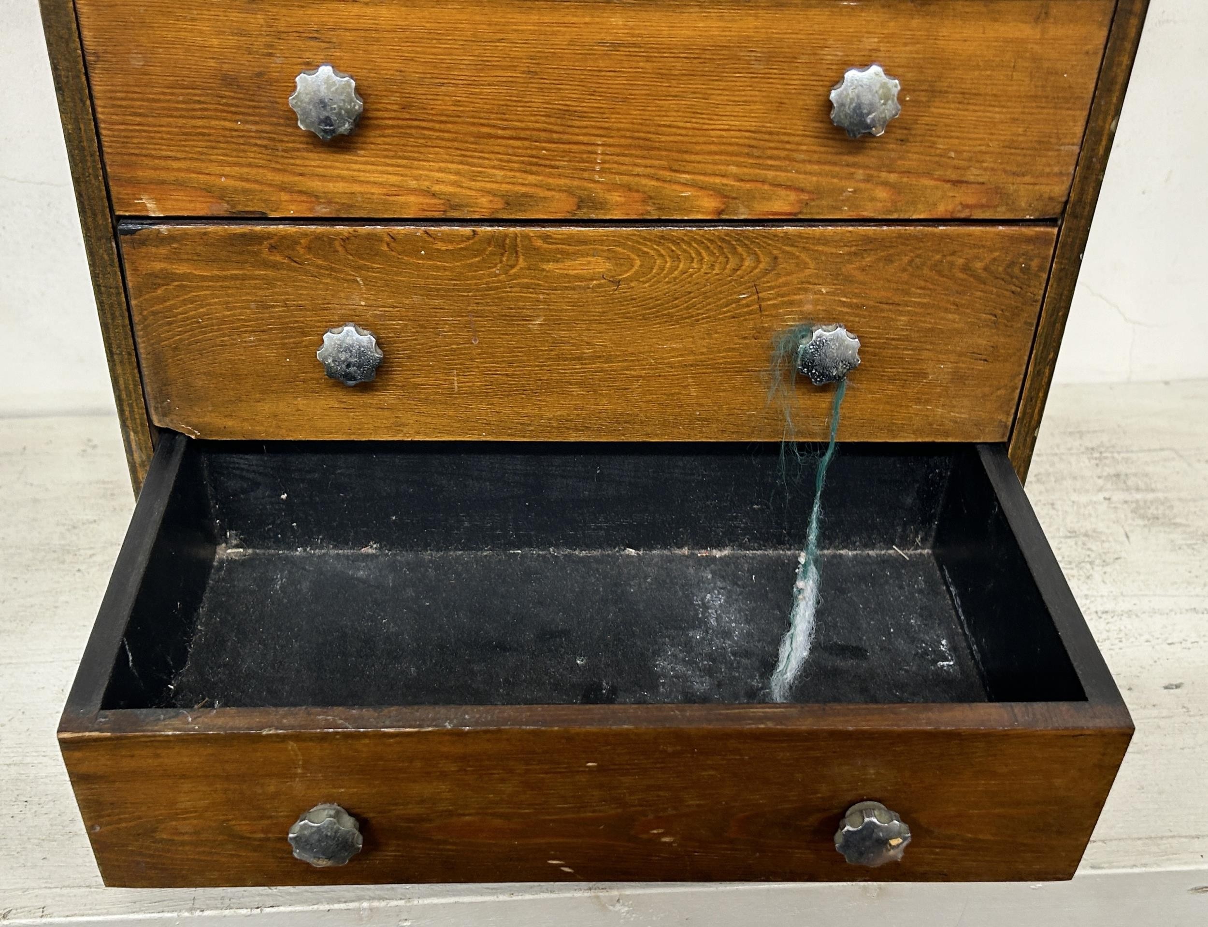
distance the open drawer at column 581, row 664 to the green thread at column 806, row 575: 11.3 cm
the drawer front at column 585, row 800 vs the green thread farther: the green thread
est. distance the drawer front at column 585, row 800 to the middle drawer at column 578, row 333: 18.1 cm
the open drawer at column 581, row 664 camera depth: 75.1 cm
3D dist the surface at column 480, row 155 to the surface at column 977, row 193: 18.4 cm
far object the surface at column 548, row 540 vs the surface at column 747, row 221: the surface at column 548, row 540
